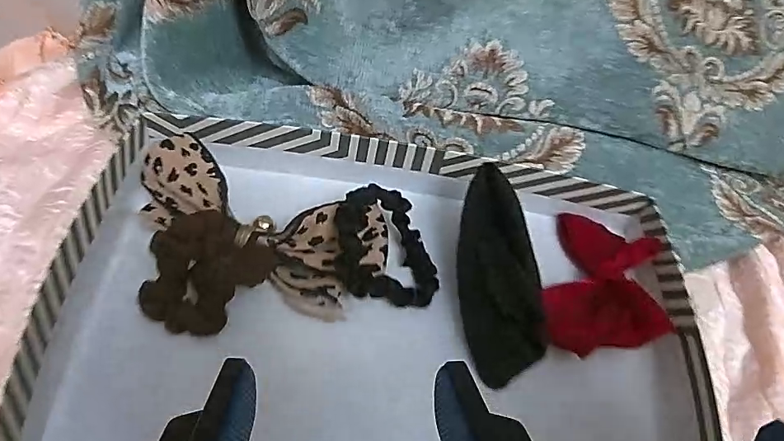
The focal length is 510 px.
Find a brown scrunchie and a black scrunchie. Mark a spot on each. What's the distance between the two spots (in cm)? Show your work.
Brown scrunchie: pixel (204, 264), depth ≈ 23.0 cm
Black scrunchie: pixel (350, 219), depth ≈ 24.8 cm
Offset in the image plane ≈ 7.1 cm
Depth offset = 24.8 − 23.0 = 1.8 cm
Straight-line distance = √(offset in the image plane² + depth offset²) = √(7.1² + 1.8²) = 7.3 cm
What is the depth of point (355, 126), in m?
0.332
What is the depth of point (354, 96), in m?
0.334
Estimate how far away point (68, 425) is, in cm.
20.1
